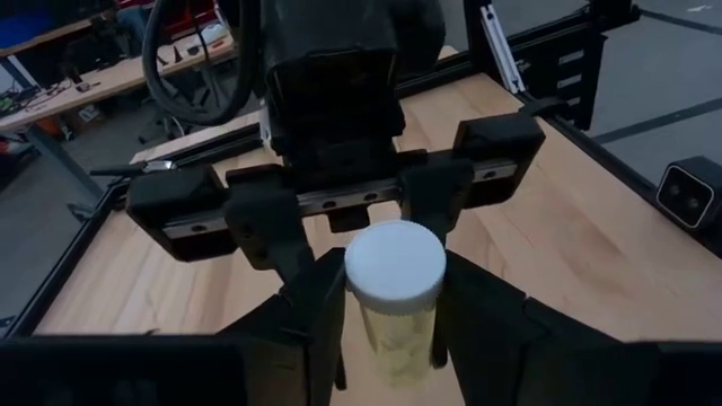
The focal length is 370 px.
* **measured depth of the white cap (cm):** 10
